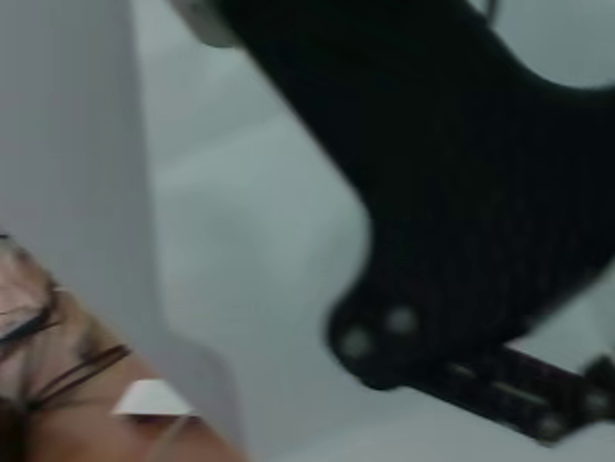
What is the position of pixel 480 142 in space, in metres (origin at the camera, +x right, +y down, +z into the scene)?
(0.031, -0.016, 0.216)

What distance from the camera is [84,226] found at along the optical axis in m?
0.90

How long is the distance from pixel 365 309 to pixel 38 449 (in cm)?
176.0

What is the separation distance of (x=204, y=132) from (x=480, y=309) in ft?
1.17

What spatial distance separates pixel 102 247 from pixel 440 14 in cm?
71.9

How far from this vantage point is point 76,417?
1.91 m

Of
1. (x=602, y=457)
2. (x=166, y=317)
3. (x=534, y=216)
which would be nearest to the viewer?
(x=534, y=216)

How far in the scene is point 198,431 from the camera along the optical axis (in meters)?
1.73

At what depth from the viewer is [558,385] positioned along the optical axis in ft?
0.77

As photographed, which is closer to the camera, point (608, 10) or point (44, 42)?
point (608, 10)

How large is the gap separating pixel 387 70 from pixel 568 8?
26.7 centimetres

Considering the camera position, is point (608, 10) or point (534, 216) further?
point (608, 10)

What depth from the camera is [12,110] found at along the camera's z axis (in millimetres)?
827

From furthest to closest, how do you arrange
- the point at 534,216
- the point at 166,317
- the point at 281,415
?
the point at 166,317 → the point at 281,415 → the point at 534,216

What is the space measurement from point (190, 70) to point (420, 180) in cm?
40.5

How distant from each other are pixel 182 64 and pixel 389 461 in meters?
0.32

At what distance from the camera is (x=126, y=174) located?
2.853 feet

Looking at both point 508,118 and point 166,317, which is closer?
point 508,118

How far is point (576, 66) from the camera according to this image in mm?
439

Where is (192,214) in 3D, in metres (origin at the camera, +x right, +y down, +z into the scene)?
(-0.048, -0.007, 0.514)

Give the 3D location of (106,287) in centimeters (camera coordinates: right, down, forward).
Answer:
(-15.1, 4.3, 94.3)

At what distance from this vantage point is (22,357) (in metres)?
2.12

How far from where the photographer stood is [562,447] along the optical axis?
1.058ft
